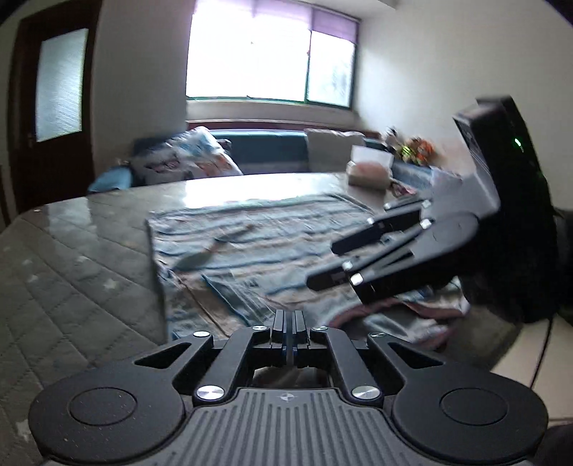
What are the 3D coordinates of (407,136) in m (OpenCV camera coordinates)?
(1.228, -1.204, 2.383)

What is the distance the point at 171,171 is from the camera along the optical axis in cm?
145.5

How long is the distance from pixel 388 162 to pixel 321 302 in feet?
2.014

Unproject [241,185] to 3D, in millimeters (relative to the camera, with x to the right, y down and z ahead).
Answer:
(-121, -169, 659)

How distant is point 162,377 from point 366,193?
2.260 ft

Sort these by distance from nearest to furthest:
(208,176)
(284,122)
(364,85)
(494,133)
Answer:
(494,133) → (208,176) → (284,122) → (364,85)

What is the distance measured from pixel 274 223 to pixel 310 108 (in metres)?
2.804

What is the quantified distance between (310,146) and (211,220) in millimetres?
1891

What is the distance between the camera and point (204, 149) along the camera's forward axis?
5.293 feet

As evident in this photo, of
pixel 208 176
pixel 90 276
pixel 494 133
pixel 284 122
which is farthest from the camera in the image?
pixel 284 122

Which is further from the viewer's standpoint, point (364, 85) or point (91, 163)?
point (364, 85)

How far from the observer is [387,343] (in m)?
0.087

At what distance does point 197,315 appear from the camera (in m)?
0.238

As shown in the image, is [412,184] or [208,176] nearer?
[208,176]

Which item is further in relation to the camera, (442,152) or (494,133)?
(442,152)

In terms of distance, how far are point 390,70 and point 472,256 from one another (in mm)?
3145

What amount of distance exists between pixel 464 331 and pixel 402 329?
0.274 feet

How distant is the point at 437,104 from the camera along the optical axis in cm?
193.0

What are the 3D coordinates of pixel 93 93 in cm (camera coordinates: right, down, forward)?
(-147.5, -119.6, 131.9)

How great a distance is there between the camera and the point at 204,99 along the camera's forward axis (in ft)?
7.627

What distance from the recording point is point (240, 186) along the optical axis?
649mm

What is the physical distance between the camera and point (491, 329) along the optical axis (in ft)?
0.789

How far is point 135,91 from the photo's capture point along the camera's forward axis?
4.866 feet
